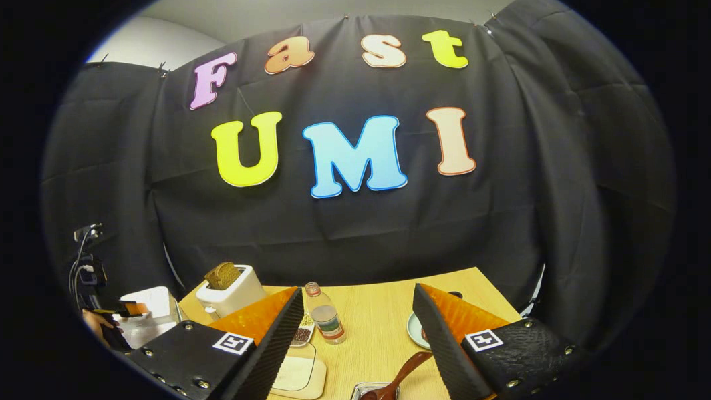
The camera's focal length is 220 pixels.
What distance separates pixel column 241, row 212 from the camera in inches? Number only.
31.9

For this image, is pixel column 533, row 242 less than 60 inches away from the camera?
yep

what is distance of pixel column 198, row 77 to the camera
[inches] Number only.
28.3

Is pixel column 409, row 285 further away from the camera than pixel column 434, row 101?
nope

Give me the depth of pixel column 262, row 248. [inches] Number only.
32.3

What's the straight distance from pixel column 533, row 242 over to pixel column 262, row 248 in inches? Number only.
46.3

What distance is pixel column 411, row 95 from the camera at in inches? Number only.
30.1

